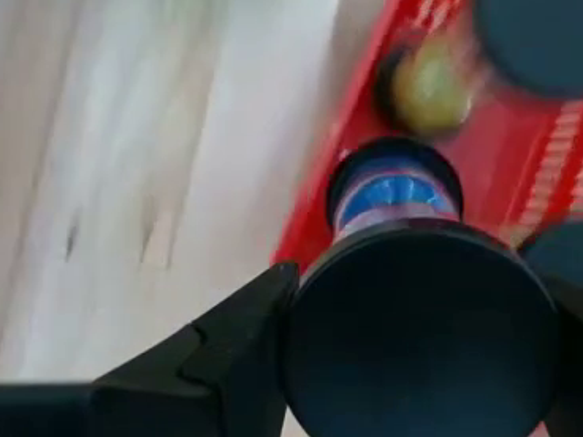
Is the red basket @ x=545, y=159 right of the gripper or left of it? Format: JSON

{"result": "right"}

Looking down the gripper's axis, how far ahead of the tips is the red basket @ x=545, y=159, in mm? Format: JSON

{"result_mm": 142}

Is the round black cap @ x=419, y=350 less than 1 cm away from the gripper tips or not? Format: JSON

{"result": false}

